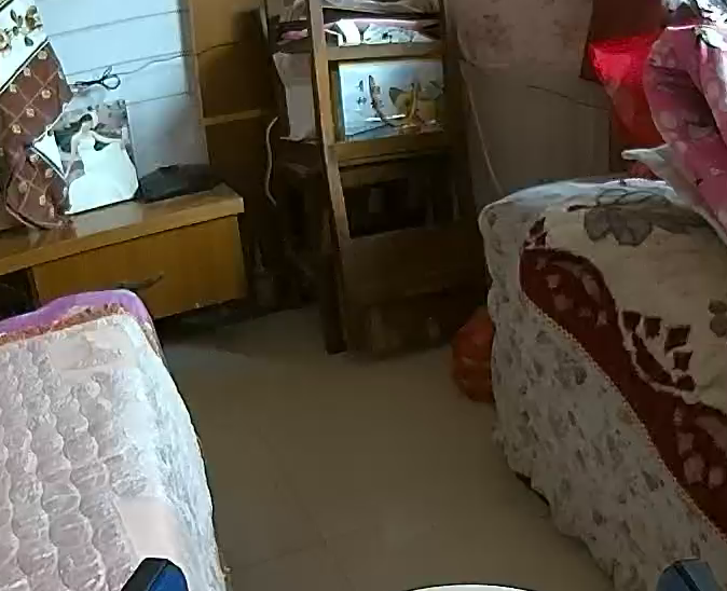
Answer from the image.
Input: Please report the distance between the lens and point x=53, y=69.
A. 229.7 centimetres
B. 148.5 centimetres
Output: B
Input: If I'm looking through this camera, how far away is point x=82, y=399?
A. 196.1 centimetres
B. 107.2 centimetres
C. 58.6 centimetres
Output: C
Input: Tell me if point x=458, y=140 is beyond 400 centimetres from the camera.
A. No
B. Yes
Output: A
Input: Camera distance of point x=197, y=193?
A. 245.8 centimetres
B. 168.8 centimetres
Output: B
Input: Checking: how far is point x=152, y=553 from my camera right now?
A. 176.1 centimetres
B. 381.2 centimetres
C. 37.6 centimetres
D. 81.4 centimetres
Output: C
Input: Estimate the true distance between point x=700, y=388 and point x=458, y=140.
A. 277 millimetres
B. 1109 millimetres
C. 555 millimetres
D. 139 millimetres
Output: B
